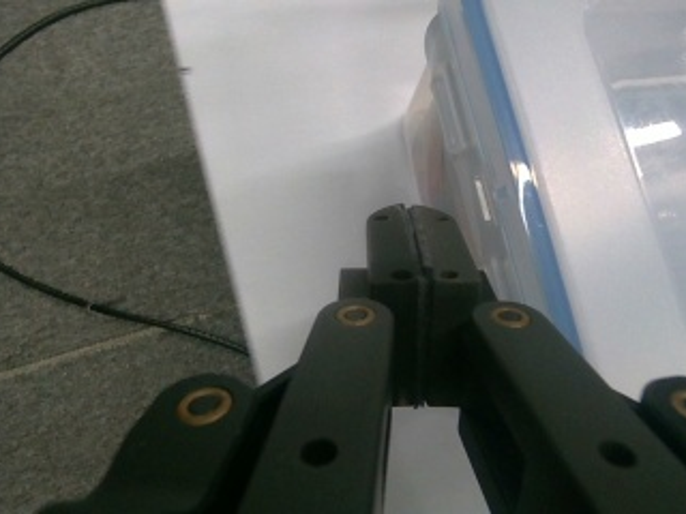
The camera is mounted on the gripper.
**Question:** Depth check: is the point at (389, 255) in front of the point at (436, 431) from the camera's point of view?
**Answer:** yep

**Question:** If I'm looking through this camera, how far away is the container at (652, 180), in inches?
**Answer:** 6.4

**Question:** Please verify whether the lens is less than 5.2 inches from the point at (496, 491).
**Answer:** yep

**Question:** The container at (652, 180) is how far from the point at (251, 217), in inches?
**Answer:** 5.7

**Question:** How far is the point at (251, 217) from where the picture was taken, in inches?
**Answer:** 6.2

